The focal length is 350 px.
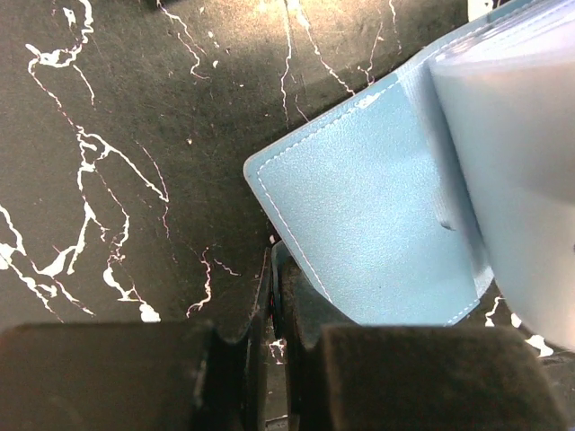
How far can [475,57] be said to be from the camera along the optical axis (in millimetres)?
106

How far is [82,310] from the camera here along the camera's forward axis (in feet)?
0.533

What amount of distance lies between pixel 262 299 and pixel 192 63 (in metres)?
0.084

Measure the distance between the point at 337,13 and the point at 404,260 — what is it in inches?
3.54

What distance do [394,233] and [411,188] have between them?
0.057 ft

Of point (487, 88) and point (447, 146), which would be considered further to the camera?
point (447, 146)

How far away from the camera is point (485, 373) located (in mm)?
31

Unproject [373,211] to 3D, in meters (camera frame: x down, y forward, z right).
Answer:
(-0.002, 0.122, 0.032)

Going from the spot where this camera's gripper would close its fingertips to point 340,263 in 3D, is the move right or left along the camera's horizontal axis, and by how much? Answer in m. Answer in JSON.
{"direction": "right", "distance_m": 0.023}

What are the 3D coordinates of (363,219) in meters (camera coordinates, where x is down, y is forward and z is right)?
(0.001, 0.122, 0.029)

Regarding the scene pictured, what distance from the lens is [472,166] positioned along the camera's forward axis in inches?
4.45

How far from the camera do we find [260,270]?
12.3cm

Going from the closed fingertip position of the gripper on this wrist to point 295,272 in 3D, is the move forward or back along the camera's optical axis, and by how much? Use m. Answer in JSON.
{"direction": "back", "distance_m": 0.030}

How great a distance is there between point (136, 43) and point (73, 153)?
4.8cm

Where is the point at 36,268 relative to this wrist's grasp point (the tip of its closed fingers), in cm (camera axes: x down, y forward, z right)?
(0.3, 0.3, -10.5)

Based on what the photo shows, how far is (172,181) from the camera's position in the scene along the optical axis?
0.139m

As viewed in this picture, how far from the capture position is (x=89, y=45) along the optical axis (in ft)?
0.386

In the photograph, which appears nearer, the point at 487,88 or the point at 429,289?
the point at 487,88

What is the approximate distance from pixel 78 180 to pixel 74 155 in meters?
0.010

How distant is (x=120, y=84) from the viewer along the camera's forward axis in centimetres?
12.3

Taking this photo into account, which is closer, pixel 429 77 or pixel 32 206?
pixel 429 77

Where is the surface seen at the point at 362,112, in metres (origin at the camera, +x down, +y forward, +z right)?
(-0.034, 0.114, 0.026)

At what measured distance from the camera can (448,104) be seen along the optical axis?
0.366ft

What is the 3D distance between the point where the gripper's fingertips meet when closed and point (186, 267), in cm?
4.1

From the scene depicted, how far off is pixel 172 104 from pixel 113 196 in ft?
0.146
